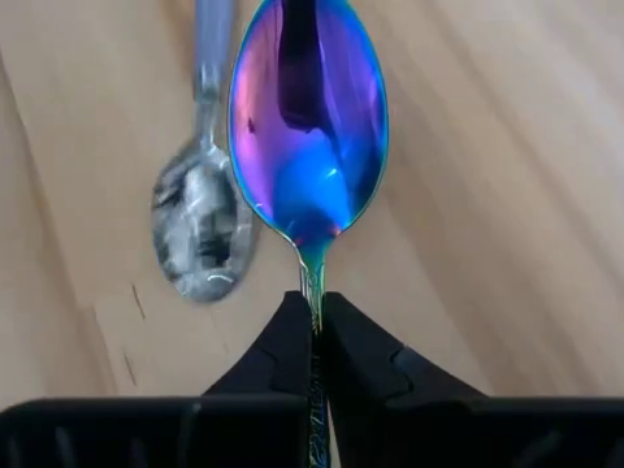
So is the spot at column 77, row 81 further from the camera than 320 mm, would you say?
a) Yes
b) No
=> b) No
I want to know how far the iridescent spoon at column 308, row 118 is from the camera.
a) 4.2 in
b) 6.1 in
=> a) 4.2 in
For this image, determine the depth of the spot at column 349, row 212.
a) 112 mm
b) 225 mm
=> a) 112 mm
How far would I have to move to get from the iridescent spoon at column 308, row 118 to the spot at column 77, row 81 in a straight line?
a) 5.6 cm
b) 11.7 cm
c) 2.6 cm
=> b) 11.7 cm
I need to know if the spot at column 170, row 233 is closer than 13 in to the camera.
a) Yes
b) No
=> a) Yes
